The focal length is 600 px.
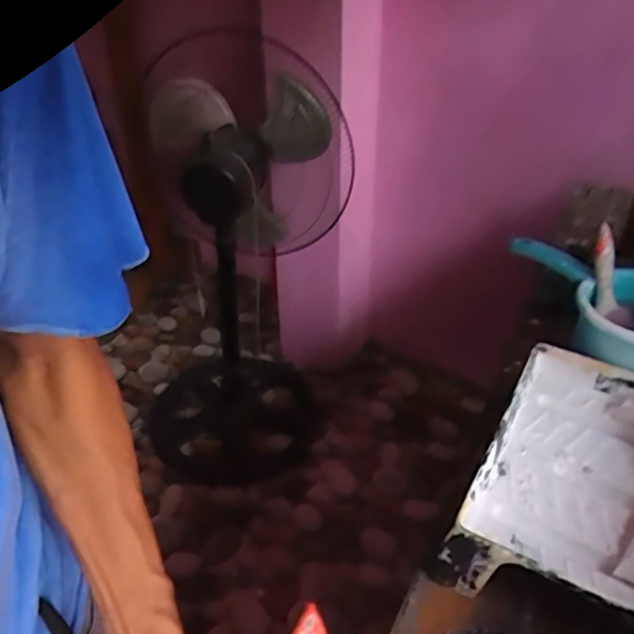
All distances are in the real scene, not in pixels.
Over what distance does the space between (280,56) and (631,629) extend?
1.147 metres

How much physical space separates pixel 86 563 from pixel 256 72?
115.3 cm

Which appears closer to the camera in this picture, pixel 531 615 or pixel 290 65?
pixel 531 615

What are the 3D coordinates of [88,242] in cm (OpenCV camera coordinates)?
(-11.9, -3.9, 31.3)

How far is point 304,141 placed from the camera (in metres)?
1.204

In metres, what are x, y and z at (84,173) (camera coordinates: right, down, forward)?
(-0.111, -0.068, 0.286)

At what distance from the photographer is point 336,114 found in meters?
1.204

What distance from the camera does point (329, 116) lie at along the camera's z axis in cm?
119.3

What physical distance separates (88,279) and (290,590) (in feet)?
3.892

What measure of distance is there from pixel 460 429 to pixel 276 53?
3.518 ft

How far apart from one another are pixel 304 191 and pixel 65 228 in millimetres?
1042

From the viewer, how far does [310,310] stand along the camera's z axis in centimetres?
190.0

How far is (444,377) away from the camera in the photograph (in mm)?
1764

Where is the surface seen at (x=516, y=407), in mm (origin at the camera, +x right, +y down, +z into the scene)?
(219, 100, 660)

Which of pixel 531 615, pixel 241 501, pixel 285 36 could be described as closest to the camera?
pixel 531 615

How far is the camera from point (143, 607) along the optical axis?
14.32 inches

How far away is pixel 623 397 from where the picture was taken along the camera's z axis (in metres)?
0.682

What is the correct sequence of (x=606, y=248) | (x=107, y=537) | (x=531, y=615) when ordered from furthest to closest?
1. (x=606, y=248)
2. (x=531, y=615)
3. (x=107, y=537)

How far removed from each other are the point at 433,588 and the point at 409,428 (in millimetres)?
1179

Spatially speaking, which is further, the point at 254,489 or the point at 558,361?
the point at 254,489

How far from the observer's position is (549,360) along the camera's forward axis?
0.720 m

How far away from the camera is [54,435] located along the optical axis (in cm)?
38.5
